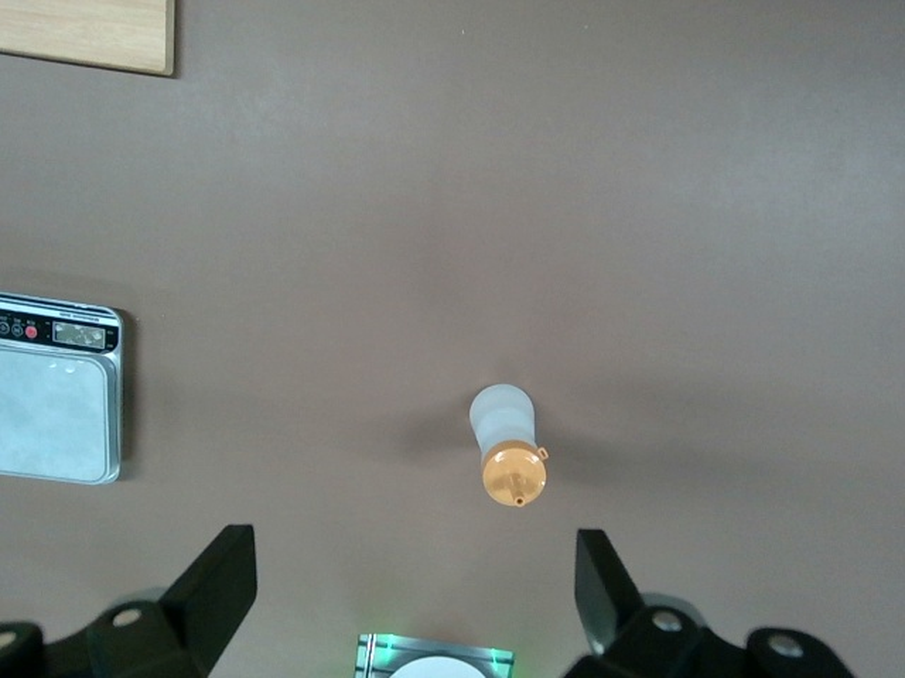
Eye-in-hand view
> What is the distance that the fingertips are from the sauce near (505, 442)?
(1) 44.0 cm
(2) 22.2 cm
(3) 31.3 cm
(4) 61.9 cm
3
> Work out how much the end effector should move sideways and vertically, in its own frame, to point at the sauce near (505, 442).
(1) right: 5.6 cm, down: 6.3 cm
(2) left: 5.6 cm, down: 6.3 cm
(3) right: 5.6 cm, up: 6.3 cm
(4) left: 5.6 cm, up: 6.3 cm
1
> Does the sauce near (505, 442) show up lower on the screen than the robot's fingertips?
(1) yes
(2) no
2
